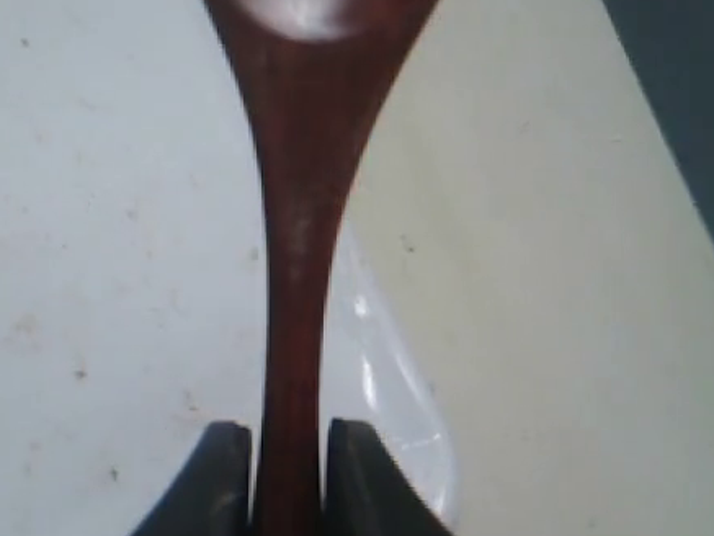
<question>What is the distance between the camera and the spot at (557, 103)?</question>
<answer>36.5 cm</answer>
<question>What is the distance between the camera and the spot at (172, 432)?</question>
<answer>21.7 cm</answer>
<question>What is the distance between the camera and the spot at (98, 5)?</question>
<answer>23.2 cm</answer>
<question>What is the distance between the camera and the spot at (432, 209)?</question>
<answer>30.2 cm</answer>
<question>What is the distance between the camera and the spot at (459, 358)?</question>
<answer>29.2 cm</answer>
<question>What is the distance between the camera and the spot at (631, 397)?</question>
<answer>34.6 cm</answer>
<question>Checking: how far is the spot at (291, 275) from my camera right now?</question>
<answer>9.9 cm</answer>
